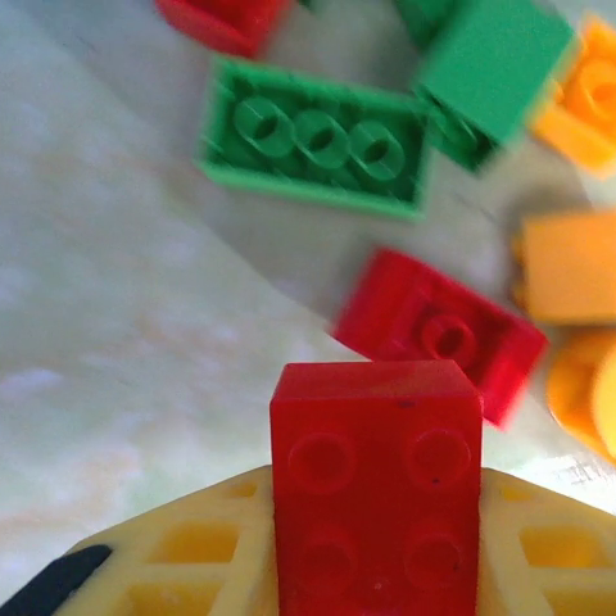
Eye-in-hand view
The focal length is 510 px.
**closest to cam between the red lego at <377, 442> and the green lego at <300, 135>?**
Should be the red lego.

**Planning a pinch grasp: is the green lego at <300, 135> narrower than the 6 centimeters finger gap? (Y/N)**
Y.

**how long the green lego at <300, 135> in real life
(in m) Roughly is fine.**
Around 0.06 meters, longest side.

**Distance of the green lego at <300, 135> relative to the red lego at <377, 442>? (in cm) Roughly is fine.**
Approximately 10 centimeters.

